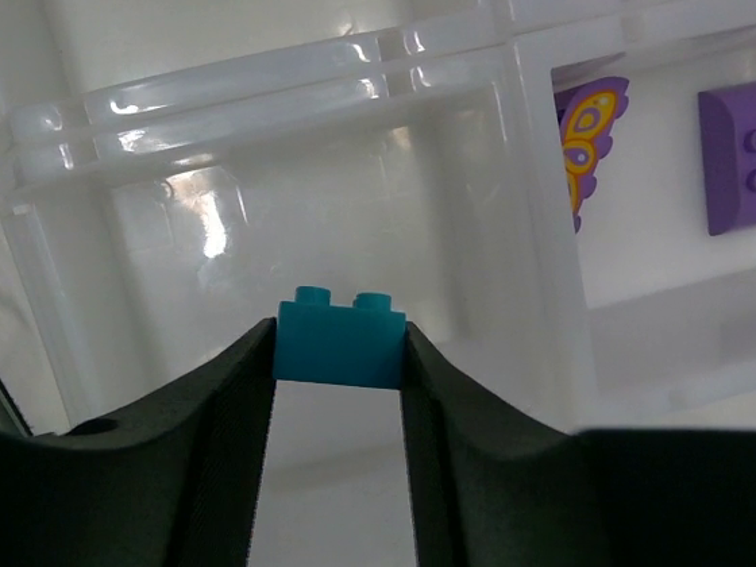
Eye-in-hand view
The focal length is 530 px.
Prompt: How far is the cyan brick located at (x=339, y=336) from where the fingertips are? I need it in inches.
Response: 0.6 in.

